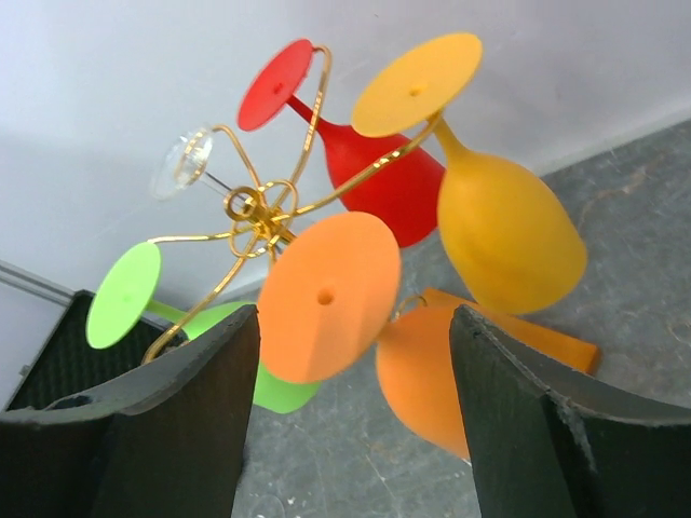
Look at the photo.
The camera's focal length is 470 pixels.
As for the spot at (181, 178) and the spot at (342, 341), the farther away is the spot at (181, 178).
From the look of it, the spot at (590, 81) is 488 millimeters from the camera.
The scene depth at the spot at (254, 91) is 337 millimeters.
The direct distance between the spot at (181, 178) and the spot at (659, 92) works out to 493 millimeters.
